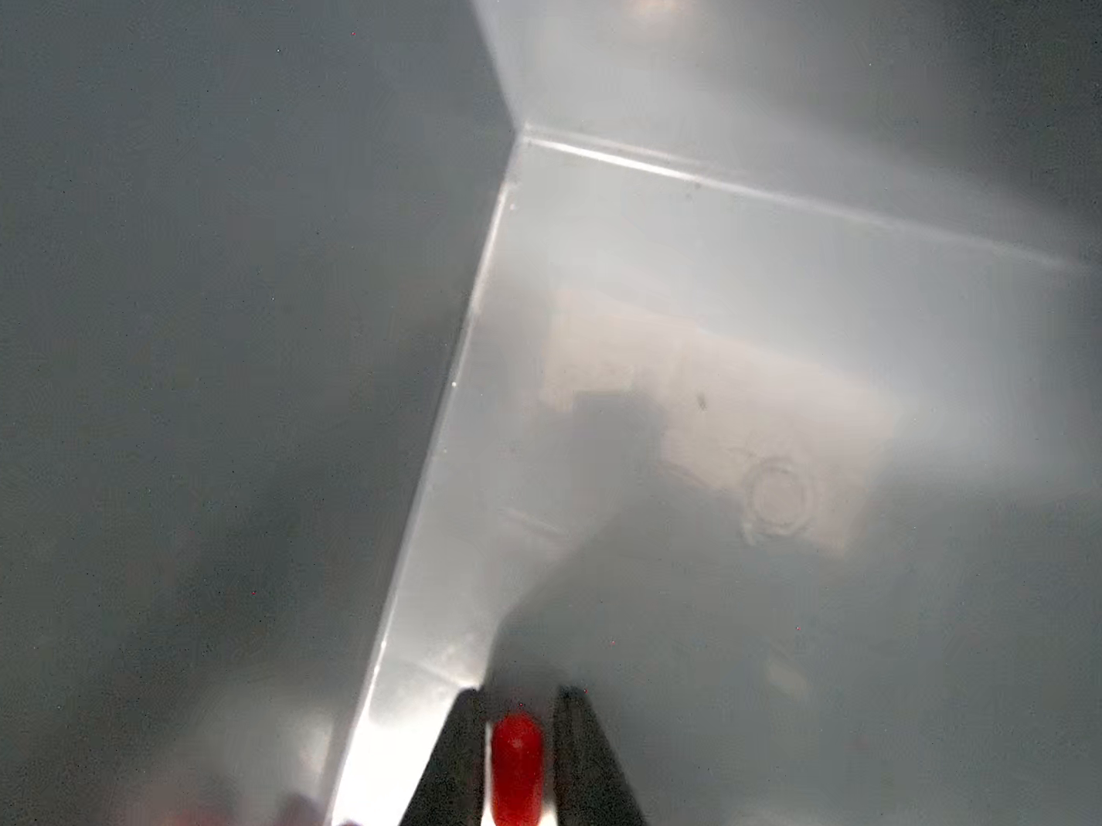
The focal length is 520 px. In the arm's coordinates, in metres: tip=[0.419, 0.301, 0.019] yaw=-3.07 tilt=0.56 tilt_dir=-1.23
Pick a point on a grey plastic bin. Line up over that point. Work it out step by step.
Grey plastic bin: at (1008, 352)
Where the gripper would land: (528, 720)
Offset right in the picture ≈ 0.079 m
Offset up in the picture ≈ 0.062 m
Picture right, in the arm's axes = (cos(yaw), sin(yaw)) = (cos(-3.07), sin(-3.07)) = (-0.997, -0.072)
Picture up, in the arm's axes = (-sin(yaw), cos(yaw)) = (0.072, -0.997)
Move = offset right * picture right + offset up * picture up = 0.079 * (-0.997, -0.072) + 0.062 * (0.072, -0.997) = (-0.074, -0.068) m
Target = tip + move = (0.419, 0.301) + (-0.074, -0.068) = (0.345, 0.233) m
Distance to move = sqrt((-0.074)^2 + (-0.068)^2) = 0.100 m
Lined up to begin with (within 0.02 m)? 0.100 >= 0.02, so no
